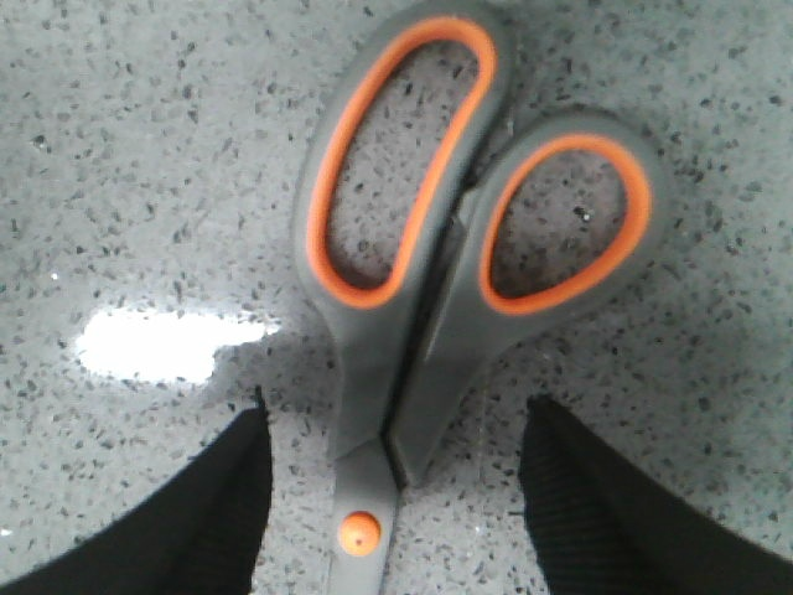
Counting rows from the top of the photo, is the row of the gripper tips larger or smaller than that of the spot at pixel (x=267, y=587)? smaller
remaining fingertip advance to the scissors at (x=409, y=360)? ~2.6 centimeters
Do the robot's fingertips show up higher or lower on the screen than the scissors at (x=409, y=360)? lower
